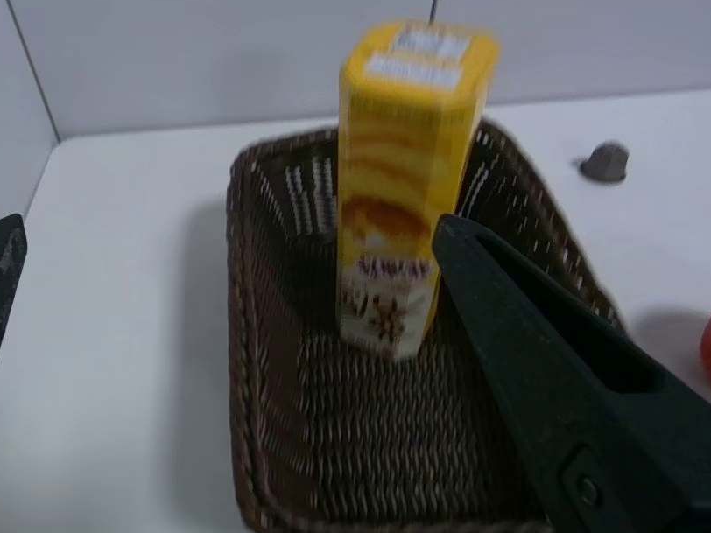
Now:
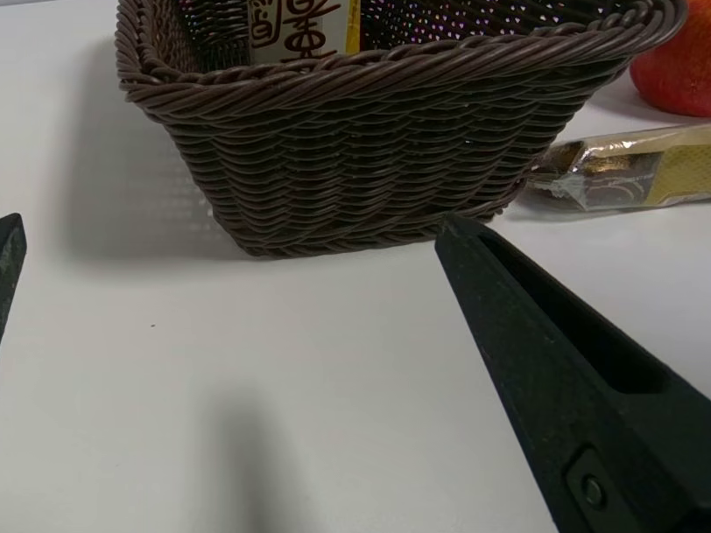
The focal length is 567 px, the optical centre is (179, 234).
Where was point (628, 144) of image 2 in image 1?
hidden
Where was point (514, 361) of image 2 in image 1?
on the gripper
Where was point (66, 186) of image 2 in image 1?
[172, 407]
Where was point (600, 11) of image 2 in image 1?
hidden
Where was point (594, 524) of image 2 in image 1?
on the gripper
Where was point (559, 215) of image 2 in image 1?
hidden
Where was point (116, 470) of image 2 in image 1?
out of view
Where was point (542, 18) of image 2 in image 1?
hidden
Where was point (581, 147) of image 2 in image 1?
hidden
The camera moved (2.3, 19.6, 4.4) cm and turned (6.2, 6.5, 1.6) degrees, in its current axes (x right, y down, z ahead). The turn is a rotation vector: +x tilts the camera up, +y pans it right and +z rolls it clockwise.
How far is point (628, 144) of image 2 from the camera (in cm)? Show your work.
Same point in image 1: hidden, so can't triangulate
Depth by eye ≈ 25.8 cm
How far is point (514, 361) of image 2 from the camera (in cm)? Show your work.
Same point in image 1: it moves with the camera, so can't triangulate
Depth by eye ≈ 9.2 cm
